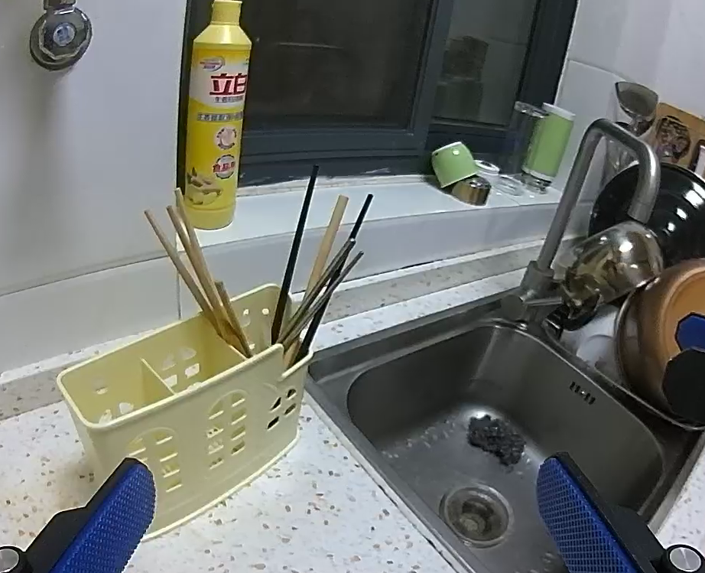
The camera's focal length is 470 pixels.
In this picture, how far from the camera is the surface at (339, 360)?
That's 0.550 metres.
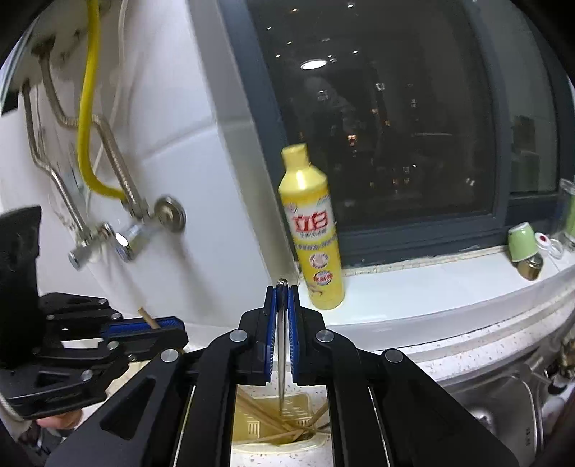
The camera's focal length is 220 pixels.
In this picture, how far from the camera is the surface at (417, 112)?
That's 0.240 metres.
